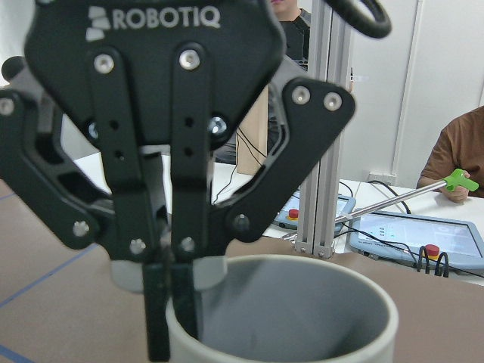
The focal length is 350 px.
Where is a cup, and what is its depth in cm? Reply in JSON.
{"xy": [295, 309], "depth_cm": 17.0}
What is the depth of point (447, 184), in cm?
104.8
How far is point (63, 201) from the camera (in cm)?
11.8
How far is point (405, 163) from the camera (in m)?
2.38
